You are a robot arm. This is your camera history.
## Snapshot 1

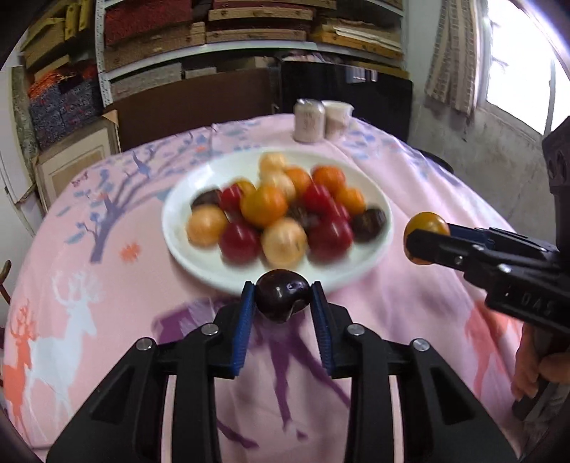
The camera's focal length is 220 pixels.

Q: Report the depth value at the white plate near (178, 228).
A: 20.8 cm
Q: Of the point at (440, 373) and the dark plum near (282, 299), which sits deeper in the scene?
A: the dark plum near (282, 299)
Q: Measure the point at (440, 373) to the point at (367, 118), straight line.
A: 142.3 cm
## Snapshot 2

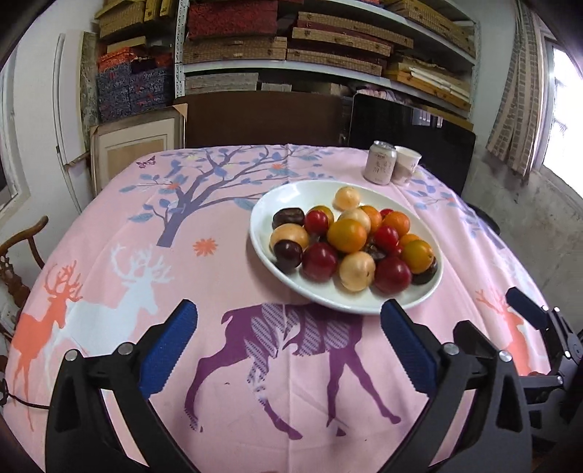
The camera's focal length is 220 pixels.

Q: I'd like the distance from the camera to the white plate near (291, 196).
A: 33.7 cm
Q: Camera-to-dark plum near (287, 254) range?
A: 22.1 cm
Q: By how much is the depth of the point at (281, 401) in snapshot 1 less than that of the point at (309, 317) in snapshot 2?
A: 8.7 cm
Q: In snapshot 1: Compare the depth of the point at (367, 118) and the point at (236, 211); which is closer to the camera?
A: the point at (236, 211)
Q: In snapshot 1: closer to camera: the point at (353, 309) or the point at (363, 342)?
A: the point at (363, 342)
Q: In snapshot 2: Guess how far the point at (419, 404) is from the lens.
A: 13.4 cm
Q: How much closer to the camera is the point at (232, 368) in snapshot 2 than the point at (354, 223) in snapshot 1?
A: 5.0 cm
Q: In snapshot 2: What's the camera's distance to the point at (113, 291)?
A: 19.4 cm
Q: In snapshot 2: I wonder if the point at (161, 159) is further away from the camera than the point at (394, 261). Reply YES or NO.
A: YES
